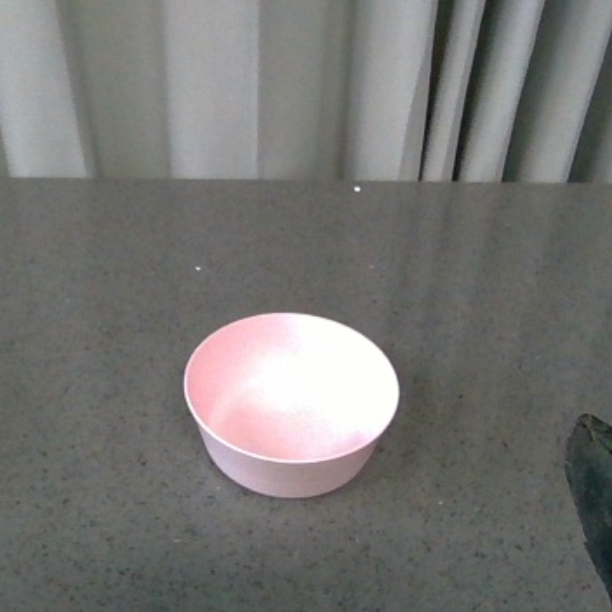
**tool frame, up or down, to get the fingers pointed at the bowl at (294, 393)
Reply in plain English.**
To aim directly at the bowl at (294, 393), the end effector must shift, in its own frame, down.

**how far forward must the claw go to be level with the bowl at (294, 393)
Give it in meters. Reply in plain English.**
The fingertips would come level with the bowl at (294, 393) after a forward move of 0.280 meters.

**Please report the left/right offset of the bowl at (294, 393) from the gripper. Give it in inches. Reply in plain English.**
In the left-right direction, the bowl at (294, 393) is displaced from the claw by 1.5 inches right.

